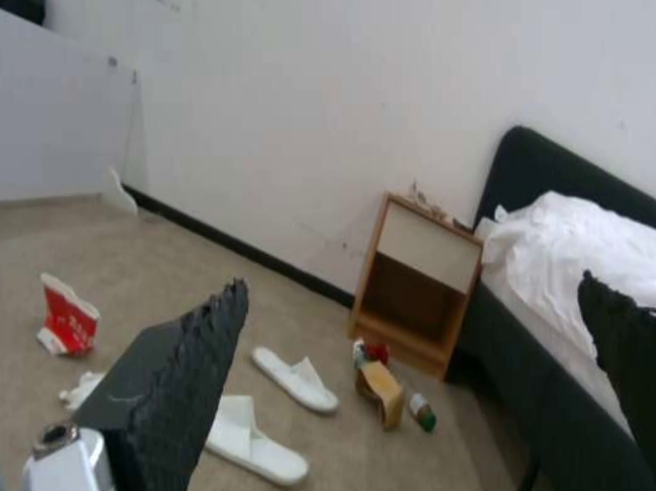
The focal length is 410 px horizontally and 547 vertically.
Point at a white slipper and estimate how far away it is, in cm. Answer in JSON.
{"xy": [299, 380], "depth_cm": 106.1}
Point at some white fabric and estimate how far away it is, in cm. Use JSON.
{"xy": [560, 236], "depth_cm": 109.9}
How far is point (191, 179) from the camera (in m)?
1.74
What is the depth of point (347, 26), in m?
1.66
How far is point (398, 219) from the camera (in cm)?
148.0
